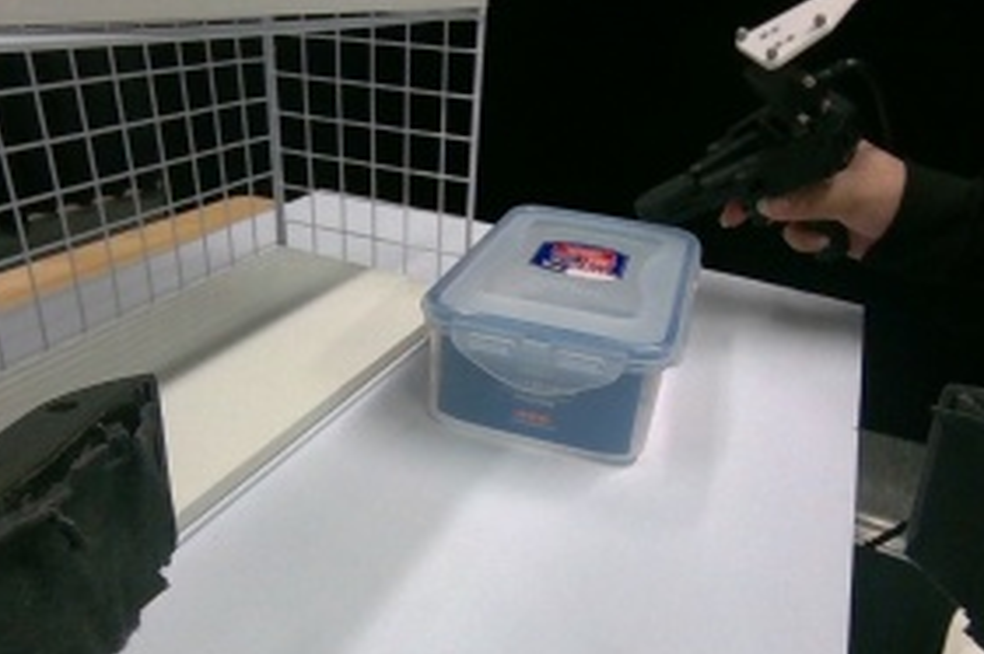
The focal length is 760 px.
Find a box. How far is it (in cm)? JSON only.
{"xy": [562, 330], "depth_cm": 35.3}
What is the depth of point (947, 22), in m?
0.849
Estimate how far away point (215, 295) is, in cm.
48.7
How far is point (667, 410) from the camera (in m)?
0.425
